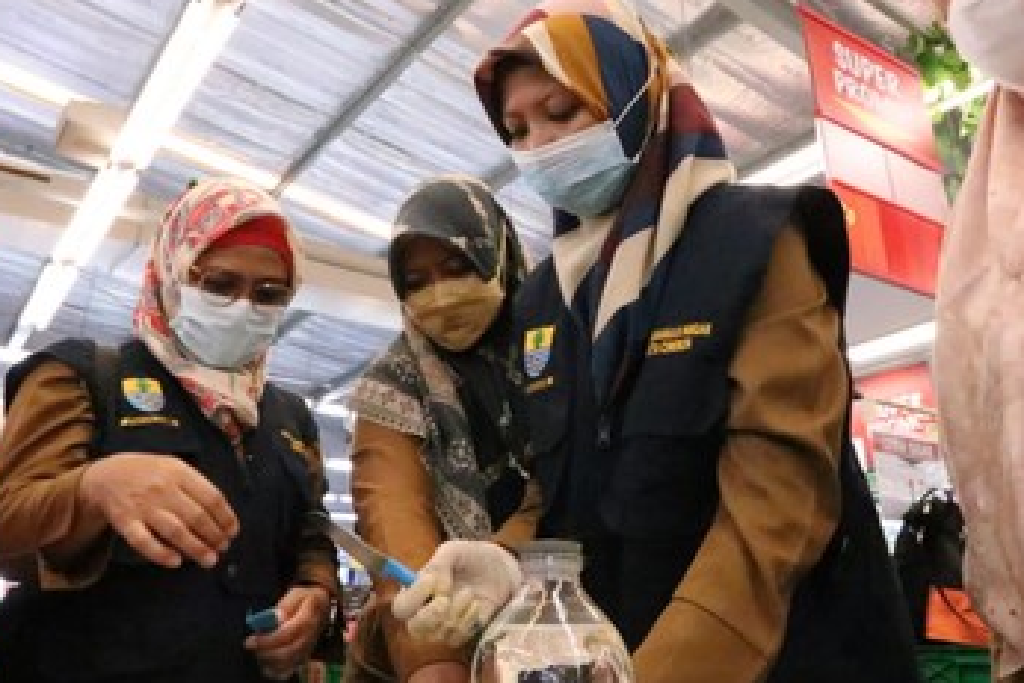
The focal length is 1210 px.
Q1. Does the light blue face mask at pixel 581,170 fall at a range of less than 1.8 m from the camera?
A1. Yes.

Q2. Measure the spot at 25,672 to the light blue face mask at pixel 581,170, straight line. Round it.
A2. They're about 0.8 m apart.

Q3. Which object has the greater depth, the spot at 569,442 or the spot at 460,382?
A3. Farther: the spot at 460,382

